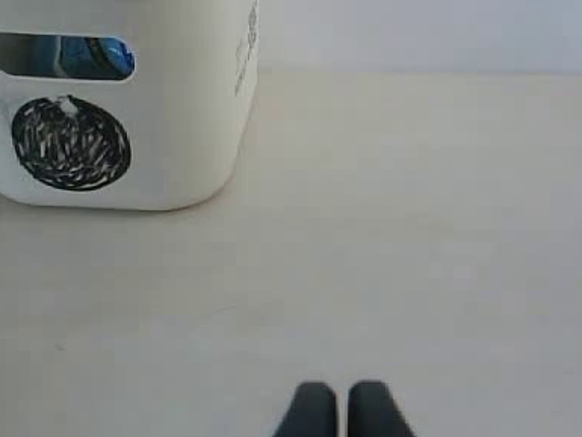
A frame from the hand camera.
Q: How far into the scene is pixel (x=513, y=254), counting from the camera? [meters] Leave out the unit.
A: 0.444
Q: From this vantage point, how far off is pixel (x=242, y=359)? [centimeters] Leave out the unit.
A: 37.4
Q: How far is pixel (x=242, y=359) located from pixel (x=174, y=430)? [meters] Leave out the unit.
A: 0.051
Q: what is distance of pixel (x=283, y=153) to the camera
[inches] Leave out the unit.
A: 21.5
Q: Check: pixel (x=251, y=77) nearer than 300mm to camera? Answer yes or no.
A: No.
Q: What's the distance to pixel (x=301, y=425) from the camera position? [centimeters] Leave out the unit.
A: 10.1
